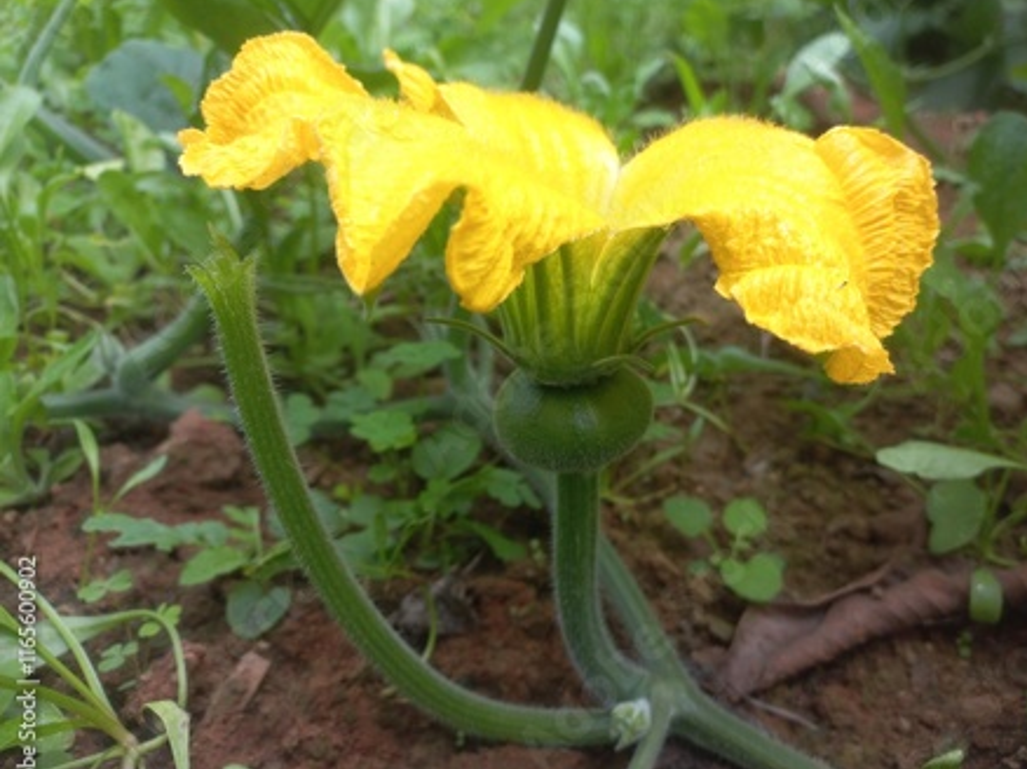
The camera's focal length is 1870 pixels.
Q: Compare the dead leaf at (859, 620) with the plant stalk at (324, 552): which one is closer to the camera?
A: the plant stalk
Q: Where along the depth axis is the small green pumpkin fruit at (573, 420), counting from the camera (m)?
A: 0.380 m
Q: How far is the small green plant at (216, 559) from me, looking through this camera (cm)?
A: 44.2 cm
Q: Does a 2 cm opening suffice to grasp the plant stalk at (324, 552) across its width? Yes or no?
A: yes
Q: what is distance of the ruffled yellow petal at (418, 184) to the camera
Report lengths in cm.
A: 32.7 cm
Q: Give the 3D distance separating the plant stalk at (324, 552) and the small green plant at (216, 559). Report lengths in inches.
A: 2.6 in
